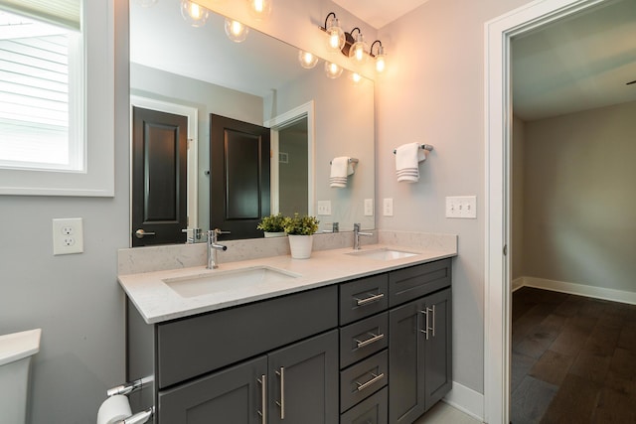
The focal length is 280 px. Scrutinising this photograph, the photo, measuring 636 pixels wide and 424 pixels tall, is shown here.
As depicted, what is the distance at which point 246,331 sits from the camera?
2.81 feet

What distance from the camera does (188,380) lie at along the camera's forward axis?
2.46 ft

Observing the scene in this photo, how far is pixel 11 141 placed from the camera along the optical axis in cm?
97

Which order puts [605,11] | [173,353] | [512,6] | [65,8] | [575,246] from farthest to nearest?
1. [575,246]
2. [605,11]
3. [512,6]
4. [65,8]
5. [173,353]

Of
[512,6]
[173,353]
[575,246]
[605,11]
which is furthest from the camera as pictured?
[575,246]

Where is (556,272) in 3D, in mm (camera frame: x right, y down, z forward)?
(3307, 842, 3926)

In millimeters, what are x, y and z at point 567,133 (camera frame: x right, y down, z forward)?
(3360, -1056, 3799)

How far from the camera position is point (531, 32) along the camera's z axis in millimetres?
1464

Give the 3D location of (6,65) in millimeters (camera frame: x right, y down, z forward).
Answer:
(-1073, -507, 973)

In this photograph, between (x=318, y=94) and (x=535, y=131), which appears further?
(x=535, y=131)

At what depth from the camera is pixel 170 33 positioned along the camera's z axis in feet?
4.17

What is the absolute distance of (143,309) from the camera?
73cm

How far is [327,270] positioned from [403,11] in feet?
6.16

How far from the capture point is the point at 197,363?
76cm

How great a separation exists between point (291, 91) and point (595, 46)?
2425 mm

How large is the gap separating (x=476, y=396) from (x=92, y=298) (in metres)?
1.95

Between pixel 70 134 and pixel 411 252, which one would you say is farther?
pixel 411 252

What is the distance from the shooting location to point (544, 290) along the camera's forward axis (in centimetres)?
394

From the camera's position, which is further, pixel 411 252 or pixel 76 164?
pixel 411 252

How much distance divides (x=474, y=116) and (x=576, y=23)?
117 cm

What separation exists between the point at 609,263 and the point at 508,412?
3.33 metres

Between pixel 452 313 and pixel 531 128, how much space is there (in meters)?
3.80

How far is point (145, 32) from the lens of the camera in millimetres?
1199
